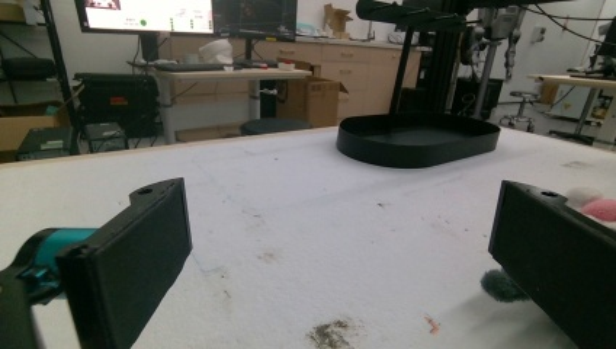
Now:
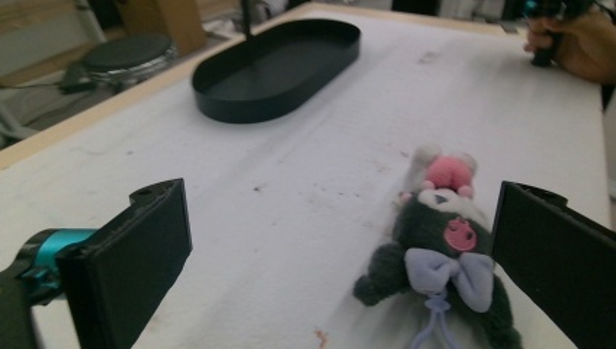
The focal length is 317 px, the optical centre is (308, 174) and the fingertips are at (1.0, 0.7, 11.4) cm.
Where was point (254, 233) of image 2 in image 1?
[373, 231]
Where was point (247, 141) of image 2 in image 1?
[376, 175]
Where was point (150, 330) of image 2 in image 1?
[265, 261]
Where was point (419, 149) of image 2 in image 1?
[572, 190]
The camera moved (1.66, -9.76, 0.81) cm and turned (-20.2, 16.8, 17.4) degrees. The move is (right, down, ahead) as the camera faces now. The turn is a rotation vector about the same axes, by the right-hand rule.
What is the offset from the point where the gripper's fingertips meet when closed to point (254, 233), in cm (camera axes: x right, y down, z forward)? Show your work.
Same point in image 1: (373, 231)
Lens distortion: small
Corrected for the turn = (373, 231) rotated by (20.2, -16.8, -17.4) degrees = (276, 111)
Shift in y = 111 - 233 = -122 px
Pixels from centre = 111 - 174 = -63 px
Depth = (focal length * move down - pixels from centre * move ahead) / shift = (317 * (-9.76) - (-63) * 0.81) / (-122) = (-3093.92 - (-51.03)) / (-122) = -3042.89 / (-122) = 24.9 cm
Right of the camera = (x - centre x) * depth / focal length = (254 - 308) * 24.9 / 317 = -4.2 cm
Down from the camera = (y - centre y) * depth / focal length = (233 - 174) * 24.9 / 317 = 4.6 cm
Offset = (right, down, depth) - fingertips = (-4.2, 4.6, 24.9) - (1.0, 0.7, 11.4) = (-5.2, 3.9, 13.5) cm
Between the fingers? no
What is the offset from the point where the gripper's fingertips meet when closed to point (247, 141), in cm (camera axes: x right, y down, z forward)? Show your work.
Same point in image 1: (376, 175)
Lens distortion: small
Corrected for the turn = (376, 175) rotated by (20.2, -16.8, -17.4) degrees = (263, 53)
Shift in y = 53 - 141 = -88 px
Pixels from centre = 53 - 174 = -121 px
Depth = (focal length * move down - pixels from centre * move ahead) / shift = (317 * (-9.76) - (-121) * 0.81) / (-88) = (-3093.92 - (-98.01)) / (-88) = -2995.91 / (-88) = 34.0 cm
Right of the camera = (x - centre x) * depth / focal length = (247 - 308) * 34.0 / 317 = -6.5 cm
Down from the camera = (y - centre y) * depth / focal length = (141 - 174) * 34.0 / 317 = -3.5 cm
Offset = (right, down, depth) - fingertips = (-6.5, -3.5, 34.0) - (1.0, 0.7, 11.4) = (-7.5, -4.2, 22.6) cm
Between the fingers? no
